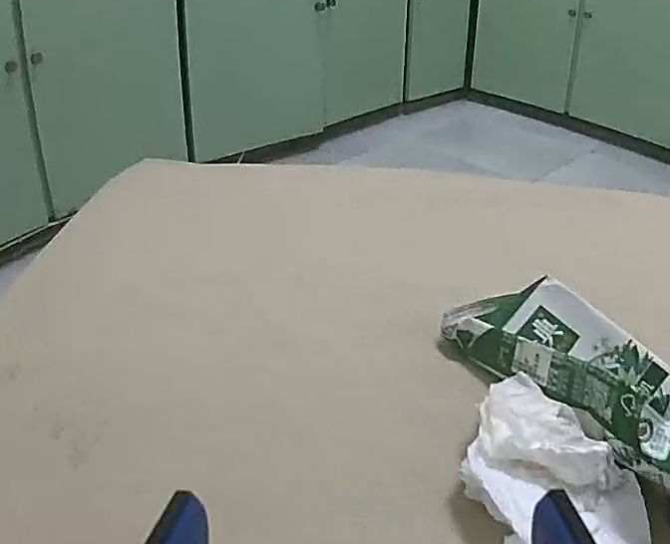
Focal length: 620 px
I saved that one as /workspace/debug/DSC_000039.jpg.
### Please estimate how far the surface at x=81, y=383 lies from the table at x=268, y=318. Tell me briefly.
Straight line: 3.7 inches.

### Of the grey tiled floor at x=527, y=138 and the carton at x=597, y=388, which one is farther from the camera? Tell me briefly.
The grey tiled floor lies farther out.

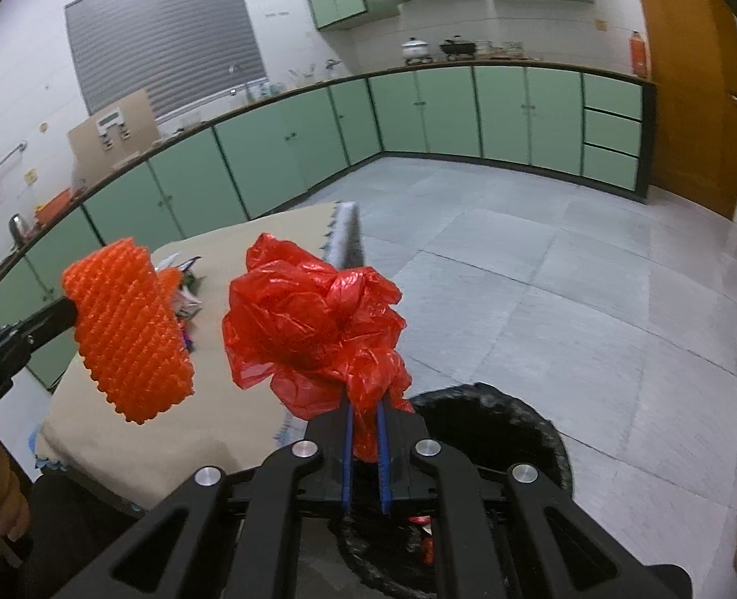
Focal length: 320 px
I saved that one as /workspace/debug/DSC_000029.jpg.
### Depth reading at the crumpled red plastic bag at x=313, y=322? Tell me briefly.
Its depth is about 4.7 inches.

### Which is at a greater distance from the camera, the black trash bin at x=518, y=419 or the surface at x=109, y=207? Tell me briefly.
The farther one is the surface at x=109, y=207.

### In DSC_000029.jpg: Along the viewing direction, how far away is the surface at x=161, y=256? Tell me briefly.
Approximately 25.9 inches.

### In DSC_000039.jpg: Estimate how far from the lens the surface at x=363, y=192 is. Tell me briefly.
16.2 inches from the camera.

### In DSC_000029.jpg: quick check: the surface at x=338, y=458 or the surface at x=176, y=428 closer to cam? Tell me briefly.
Pretty sure it's the surface at x=338, y=458.

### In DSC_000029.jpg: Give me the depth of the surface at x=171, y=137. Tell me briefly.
Roughly 53.1 inches.

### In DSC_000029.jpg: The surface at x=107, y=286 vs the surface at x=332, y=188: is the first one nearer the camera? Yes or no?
yes

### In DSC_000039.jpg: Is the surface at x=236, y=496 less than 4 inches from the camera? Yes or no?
no

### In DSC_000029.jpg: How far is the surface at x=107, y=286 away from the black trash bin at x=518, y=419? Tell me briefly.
Around 20.1 inches, point to point.

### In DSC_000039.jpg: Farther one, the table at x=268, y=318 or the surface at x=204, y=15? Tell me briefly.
Farther: the surface at x=204, y=15

